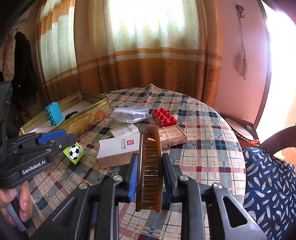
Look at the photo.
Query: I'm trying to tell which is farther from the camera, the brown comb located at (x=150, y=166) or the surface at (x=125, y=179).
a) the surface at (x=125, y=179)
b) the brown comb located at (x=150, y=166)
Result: b) the brown comb located at (x=150, y=166)
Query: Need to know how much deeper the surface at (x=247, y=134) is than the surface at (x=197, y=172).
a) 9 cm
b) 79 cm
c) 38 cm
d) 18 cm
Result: c) 38 cm
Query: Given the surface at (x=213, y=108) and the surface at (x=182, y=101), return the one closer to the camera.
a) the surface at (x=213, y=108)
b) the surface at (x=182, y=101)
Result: b) the surface at (x=182, y=101)
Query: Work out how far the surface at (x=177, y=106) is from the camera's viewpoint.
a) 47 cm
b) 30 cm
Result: b) 30 cm
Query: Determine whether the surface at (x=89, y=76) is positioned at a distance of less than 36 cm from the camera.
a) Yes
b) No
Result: b) No
